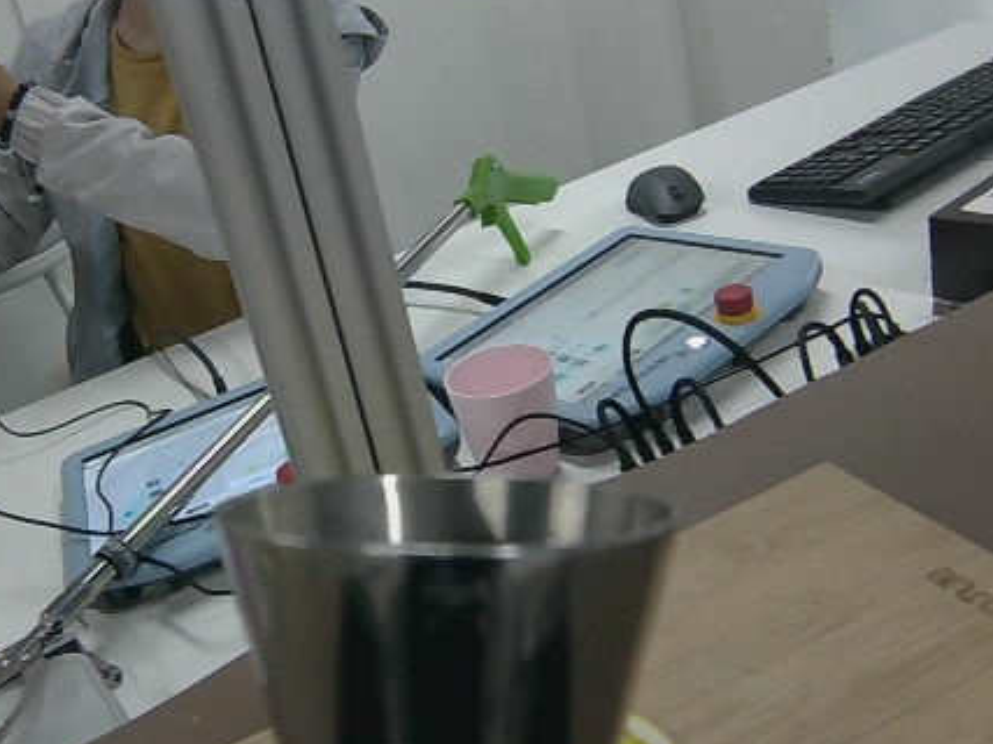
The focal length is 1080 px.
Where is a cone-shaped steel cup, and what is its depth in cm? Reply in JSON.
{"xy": [417, 731], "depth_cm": 17.0}
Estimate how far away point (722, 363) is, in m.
0.776
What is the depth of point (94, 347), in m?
1.220
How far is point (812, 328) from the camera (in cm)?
80.4
